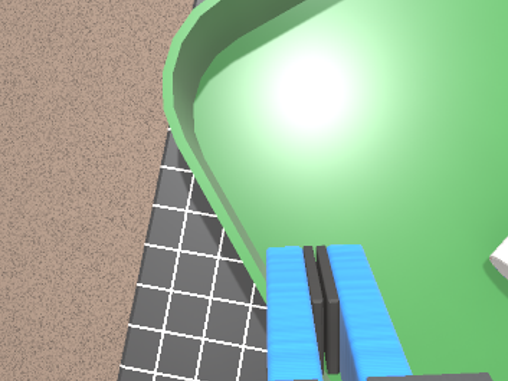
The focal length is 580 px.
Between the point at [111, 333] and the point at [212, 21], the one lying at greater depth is the point at [111, 333].
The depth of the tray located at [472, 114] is 10 inches.
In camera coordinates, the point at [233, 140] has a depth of 10 inches.
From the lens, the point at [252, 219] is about 10 inches away.
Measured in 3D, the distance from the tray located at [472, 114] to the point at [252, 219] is 4 inches.
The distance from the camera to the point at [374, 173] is 10 inches.
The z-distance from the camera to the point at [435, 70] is 10 inches.
